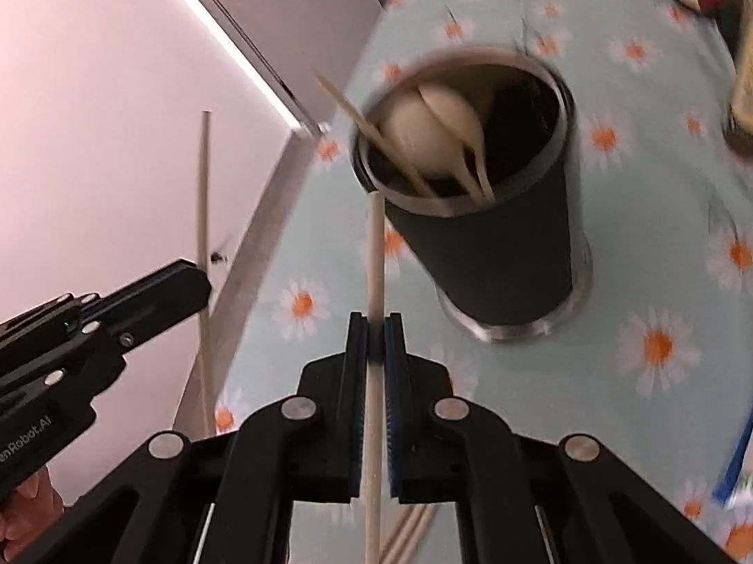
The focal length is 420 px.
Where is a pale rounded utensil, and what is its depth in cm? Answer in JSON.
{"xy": [412, 127], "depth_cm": 21.2}
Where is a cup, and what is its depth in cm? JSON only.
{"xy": [507, 263], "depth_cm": 19.5}
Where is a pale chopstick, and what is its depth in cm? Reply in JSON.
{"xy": [366, 130], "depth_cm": 20.5}
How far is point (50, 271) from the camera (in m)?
1.067
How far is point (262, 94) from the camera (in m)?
1.785
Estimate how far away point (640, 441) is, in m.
0.202
